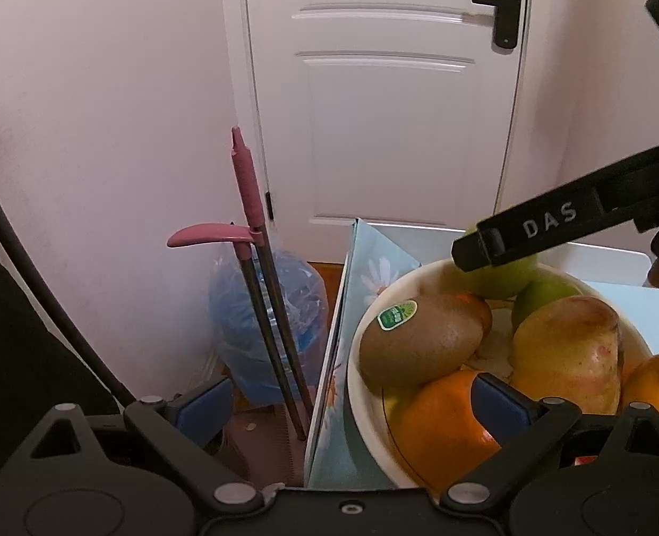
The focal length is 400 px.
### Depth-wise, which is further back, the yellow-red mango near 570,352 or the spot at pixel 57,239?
The spot at pixel 57,239.

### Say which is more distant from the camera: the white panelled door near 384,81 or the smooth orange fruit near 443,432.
The white panelled door.

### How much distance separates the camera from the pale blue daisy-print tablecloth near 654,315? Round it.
26 cm.

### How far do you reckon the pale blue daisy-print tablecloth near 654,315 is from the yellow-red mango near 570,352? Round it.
20 cm.

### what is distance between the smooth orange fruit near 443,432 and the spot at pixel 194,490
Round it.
13 cm.

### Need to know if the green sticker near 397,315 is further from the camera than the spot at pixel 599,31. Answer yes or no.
No.

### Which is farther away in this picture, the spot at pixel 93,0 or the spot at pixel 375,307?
The spot at pixel 93,0.

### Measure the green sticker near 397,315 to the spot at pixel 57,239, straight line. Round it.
56 cm.

